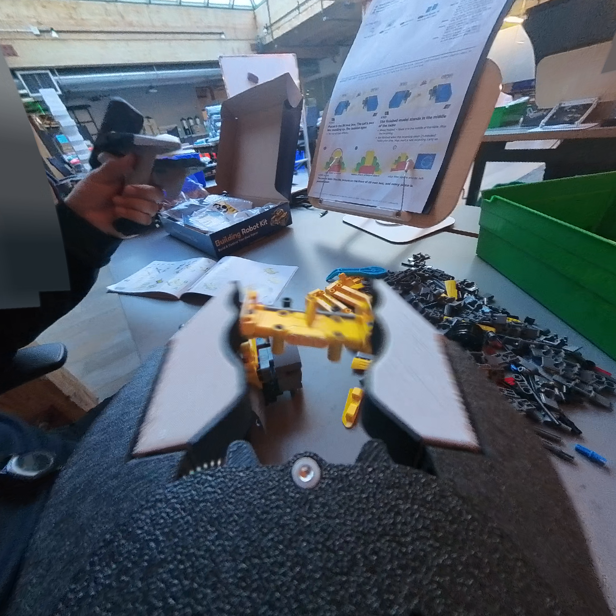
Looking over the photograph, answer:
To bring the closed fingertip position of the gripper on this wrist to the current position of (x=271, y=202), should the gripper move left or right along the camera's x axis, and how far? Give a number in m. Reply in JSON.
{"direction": "left", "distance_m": 0.101}

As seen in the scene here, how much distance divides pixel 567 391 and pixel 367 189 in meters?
0.424

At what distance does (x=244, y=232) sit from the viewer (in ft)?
1.939

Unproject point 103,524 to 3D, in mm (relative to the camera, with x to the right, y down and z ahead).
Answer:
(-38, 40, 48)

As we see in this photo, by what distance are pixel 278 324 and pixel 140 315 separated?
40.5 centimetres

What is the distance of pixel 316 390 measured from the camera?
0.266 meters

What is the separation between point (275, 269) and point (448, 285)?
29.6 cm

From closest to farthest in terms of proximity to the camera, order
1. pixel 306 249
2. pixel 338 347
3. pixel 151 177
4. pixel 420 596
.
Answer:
pixel 420 596 → pixel 338 347 → pixel 151 177 → pixel 306 249

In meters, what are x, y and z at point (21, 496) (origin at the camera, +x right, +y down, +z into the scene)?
(-0.242, 0.159, 0.218)

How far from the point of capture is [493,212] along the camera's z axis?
0.377 metres

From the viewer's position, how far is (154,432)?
6.2 cm

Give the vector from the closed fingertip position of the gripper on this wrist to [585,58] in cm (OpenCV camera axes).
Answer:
(129.1, -114.7, 104.8)

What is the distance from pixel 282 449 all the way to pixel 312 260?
1.195ft

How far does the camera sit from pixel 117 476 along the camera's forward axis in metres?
0.054

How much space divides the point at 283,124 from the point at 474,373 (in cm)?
67.0

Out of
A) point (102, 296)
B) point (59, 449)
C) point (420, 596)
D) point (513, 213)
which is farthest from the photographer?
point (102, 296)

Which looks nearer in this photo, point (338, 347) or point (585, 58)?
point (338, 347)

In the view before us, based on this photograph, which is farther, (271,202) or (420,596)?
(271,202)

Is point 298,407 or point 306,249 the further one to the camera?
point 306,249

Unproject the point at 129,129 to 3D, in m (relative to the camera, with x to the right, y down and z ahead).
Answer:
(-0.283, -0.283, 0.408)

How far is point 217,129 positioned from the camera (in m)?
3.924

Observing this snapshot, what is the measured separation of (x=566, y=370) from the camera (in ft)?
0.772

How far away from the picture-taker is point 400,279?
1.257 feet

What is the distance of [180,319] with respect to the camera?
15.82 inches

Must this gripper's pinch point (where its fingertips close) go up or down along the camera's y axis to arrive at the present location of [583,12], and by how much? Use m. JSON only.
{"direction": "up", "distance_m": 1.224}

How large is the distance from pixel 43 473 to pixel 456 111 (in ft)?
2.176

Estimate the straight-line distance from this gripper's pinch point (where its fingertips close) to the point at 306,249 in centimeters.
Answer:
41.7
